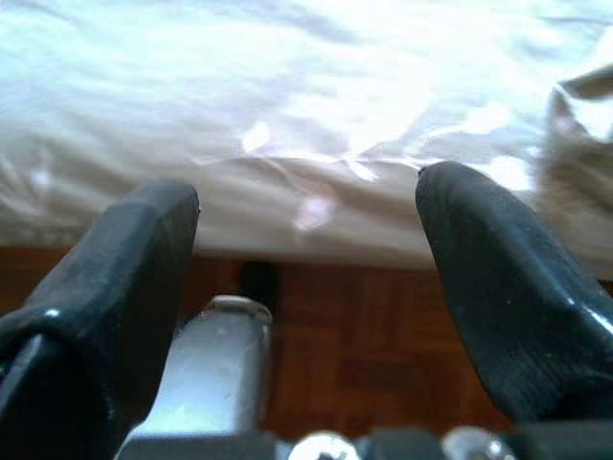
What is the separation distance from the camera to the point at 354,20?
24.6 cm

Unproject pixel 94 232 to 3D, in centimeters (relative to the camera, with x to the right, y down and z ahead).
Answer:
(-3.6, 0.1, 6.5)

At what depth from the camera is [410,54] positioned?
247 millimetres

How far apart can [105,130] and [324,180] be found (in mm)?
149

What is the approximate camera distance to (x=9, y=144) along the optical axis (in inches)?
10.17

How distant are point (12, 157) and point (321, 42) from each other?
0.737 ft

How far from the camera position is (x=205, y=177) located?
259 millimetres

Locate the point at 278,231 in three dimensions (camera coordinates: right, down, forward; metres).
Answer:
(-0.019, 0.004, 0.269)

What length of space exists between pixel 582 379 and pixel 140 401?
0.229 ft

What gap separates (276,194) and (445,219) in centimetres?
18.9

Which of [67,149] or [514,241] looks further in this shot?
[67,149]

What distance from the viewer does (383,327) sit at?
83.9cm

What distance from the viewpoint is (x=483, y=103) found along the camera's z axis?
0.249m

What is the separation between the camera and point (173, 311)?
0.258 ft

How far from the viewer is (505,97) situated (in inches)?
9.69

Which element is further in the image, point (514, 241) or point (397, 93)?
point (397, 93)

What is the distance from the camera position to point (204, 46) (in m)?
0.246

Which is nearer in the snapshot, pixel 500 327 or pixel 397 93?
pixel 500 327

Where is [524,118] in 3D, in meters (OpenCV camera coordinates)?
(0.142, -0.070, 0.247)

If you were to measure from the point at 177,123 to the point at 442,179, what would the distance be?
207mm

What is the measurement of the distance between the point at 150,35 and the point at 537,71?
0.810 ft
